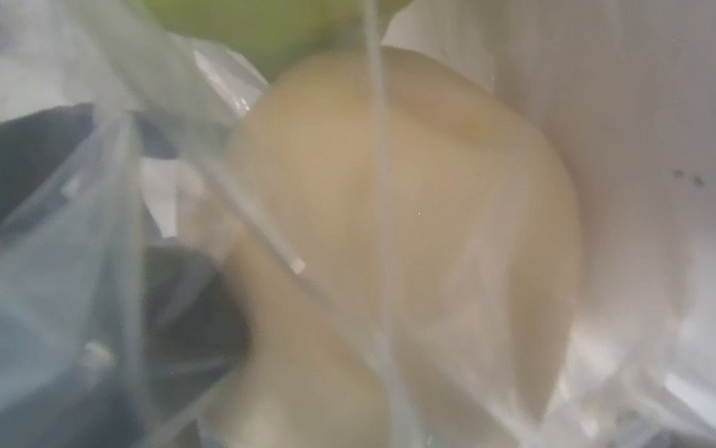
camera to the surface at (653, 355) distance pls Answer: Estimated at 7.7 centimeters.
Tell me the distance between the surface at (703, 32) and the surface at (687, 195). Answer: Approximately 2.0 centimeters.
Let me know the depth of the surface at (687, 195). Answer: It's roughly 6.0 centimeters from the lens.
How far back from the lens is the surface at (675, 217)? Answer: It's about 6.3 centimeters away.
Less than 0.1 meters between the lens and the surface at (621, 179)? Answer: yes
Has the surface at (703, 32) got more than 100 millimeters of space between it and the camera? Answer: no
